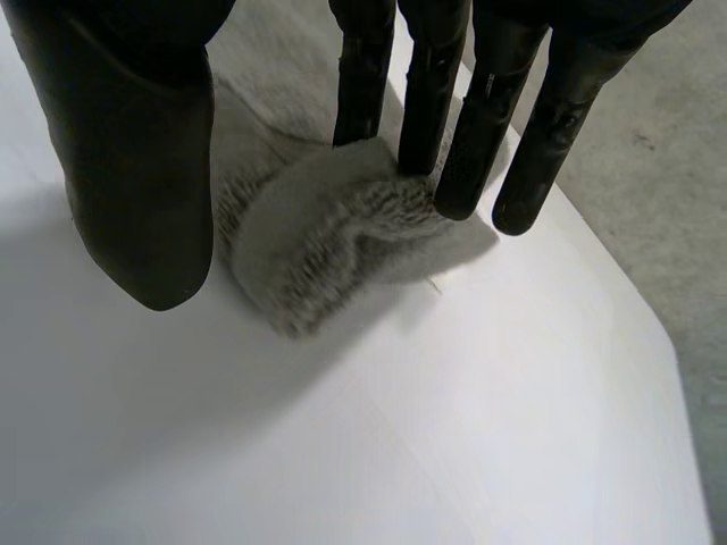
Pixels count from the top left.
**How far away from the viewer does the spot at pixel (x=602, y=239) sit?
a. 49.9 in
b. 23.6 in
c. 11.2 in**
b

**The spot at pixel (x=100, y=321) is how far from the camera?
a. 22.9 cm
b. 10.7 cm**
b

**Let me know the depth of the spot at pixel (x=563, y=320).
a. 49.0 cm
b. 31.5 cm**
b

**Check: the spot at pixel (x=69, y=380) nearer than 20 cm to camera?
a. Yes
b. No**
a

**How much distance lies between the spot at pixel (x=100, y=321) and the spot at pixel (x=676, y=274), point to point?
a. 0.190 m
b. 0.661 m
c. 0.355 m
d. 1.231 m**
b

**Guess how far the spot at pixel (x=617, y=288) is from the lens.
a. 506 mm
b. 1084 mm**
a

